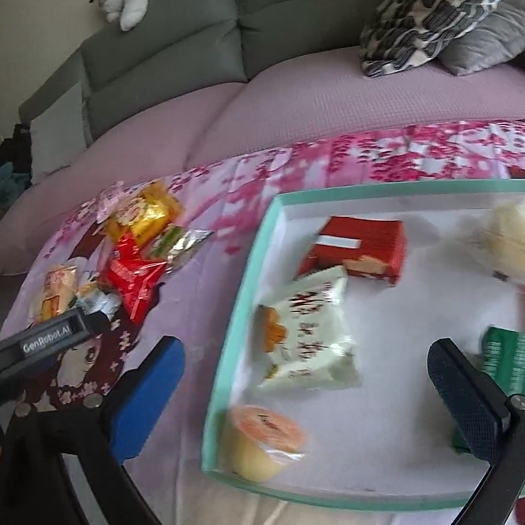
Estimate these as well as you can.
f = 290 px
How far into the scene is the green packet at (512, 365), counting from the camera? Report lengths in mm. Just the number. 121
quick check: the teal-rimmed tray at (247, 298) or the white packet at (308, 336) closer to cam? white packet
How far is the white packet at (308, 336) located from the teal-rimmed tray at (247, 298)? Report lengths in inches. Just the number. 2.2
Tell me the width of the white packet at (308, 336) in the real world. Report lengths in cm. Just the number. 5.9
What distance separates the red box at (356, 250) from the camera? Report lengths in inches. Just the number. 8.0
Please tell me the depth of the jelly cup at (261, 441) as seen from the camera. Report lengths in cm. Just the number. 12.1
